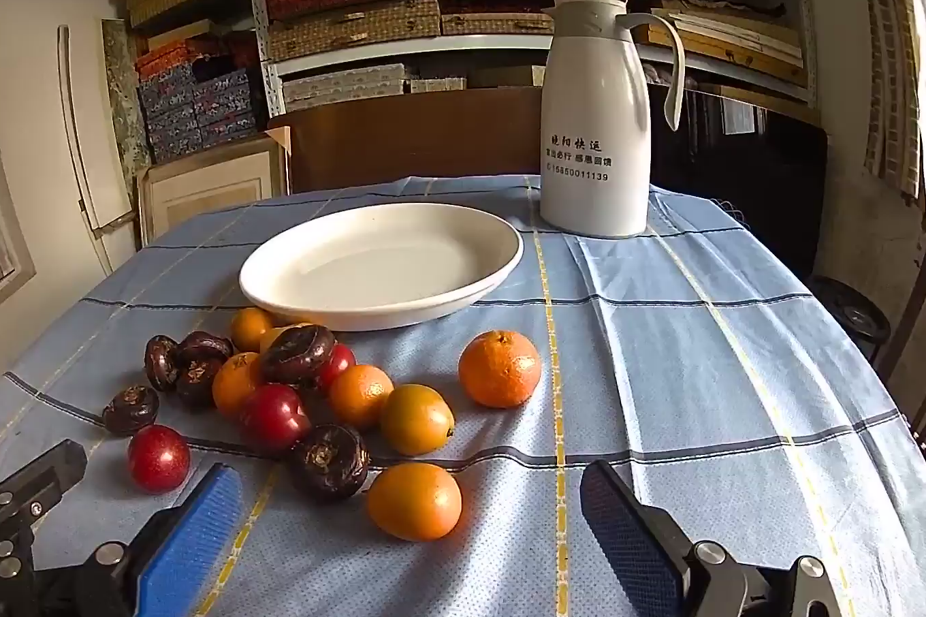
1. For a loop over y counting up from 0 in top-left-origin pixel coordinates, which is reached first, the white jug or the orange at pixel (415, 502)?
the white jug
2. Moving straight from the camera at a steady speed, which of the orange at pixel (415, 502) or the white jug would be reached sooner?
the orange
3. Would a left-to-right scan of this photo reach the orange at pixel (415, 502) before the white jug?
yes
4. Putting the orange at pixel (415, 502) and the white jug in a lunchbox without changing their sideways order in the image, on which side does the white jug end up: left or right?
right
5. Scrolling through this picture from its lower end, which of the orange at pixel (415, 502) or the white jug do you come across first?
the orange
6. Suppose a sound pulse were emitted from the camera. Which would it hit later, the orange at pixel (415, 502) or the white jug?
the white jug
